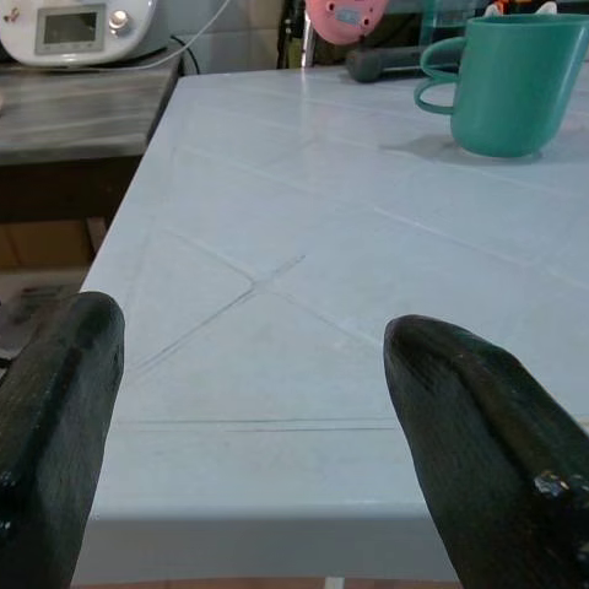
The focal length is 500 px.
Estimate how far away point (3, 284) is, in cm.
112.3
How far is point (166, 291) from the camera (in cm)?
25.8
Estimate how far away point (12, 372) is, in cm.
7.2
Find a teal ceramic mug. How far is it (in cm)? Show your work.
Pixel: (520, 61)
Opposite edges: (429, 46), (568, 97)
Apparent size = √((568 − 429)² + (97 − 46)²) = 148 px
True size ≈ 10.4 cm
Depth = focal length × true size ÷ apparent size = 500 × 10.4 ÷ 148 = 35.1 cm
